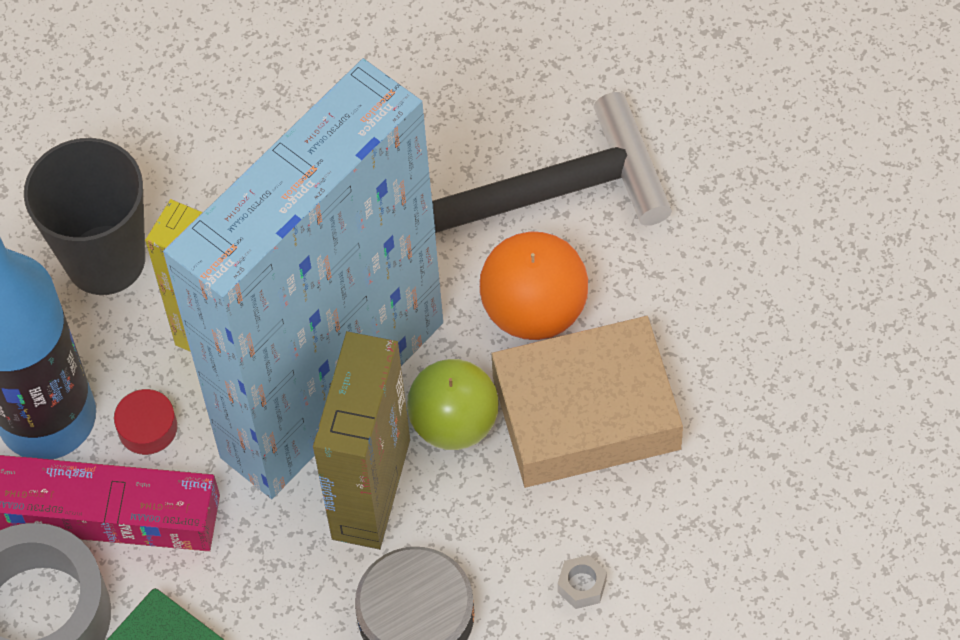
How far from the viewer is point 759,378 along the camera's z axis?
209.7 centimetres

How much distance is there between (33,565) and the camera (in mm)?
2038

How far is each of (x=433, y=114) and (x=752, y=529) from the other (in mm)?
434

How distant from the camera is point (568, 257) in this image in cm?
207.3

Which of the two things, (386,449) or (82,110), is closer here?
(386,449)

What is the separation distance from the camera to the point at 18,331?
1915 mm

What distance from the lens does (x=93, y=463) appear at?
2039 millimetres

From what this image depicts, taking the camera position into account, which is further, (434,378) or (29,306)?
(434,378)

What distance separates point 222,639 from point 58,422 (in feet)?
0.68

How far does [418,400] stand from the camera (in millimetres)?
2038

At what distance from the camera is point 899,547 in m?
2.03

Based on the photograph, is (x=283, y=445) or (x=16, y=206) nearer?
(x=283, y=445)

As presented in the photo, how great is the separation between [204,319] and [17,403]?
22.3 cm

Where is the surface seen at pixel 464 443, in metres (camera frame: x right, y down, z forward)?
(-0.011, 0.091, 2.044)

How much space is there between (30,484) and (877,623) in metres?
0.62

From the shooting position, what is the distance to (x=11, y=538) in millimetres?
2003

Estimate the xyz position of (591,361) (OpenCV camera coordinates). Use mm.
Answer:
(83, 31, 2060)
